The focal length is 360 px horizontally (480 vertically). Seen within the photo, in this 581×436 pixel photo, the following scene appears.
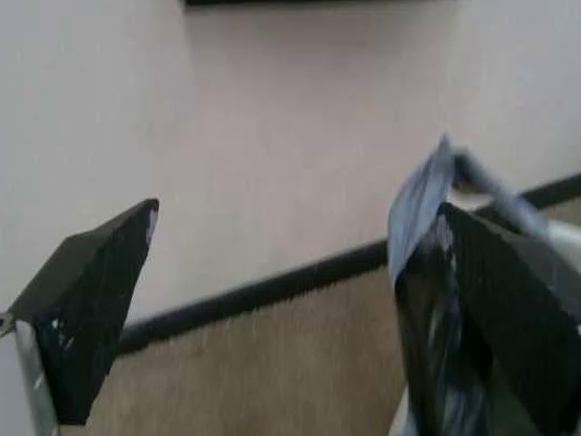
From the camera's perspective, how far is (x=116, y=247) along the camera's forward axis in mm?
97

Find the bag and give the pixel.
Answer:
(425, 234)

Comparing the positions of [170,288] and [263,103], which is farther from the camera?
[170,288]

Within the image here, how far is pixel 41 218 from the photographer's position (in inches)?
14.64

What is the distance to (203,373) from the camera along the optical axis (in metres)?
0.55

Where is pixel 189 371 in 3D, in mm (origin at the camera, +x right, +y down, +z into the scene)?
(-158, 180, 545)

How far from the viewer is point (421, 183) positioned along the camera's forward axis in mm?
362

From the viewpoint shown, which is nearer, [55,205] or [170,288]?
[55,205]

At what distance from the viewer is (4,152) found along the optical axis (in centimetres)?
32.0

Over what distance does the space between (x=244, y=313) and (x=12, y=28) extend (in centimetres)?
43.0

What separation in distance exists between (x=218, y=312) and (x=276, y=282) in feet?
0.33

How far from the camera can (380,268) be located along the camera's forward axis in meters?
0.66

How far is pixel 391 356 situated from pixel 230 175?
0.34 meters

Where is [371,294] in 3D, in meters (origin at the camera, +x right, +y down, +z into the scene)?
(0.141, 0.101, 0.632)

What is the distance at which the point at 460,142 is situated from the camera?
549 millimetres

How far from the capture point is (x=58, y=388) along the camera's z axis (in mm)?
75

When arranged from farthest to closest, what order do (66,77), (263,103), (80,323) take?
(263,103)
(66,77)
(80,323)

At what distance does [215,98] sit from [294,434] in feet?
1.20
